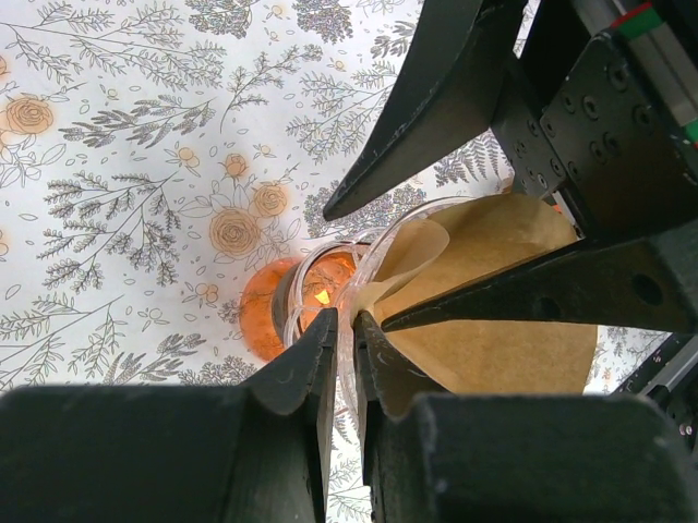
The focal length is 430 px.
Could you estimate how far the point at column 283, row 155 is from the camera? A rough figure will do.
36cm
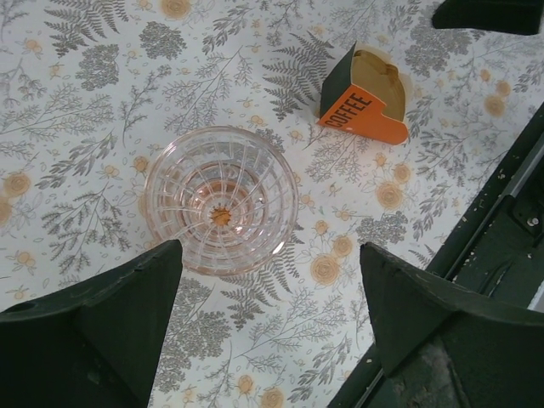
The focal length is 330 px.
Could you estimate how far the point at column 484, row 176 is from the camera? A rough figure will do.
52cm
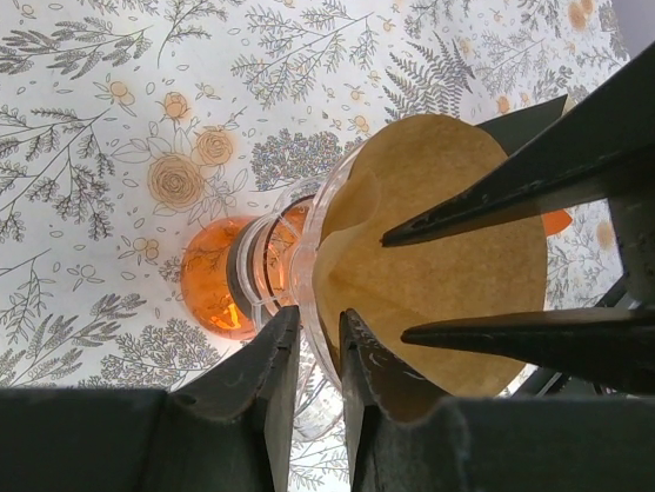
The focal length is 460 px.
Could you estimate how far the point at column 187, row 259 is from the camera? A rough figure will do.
32cm
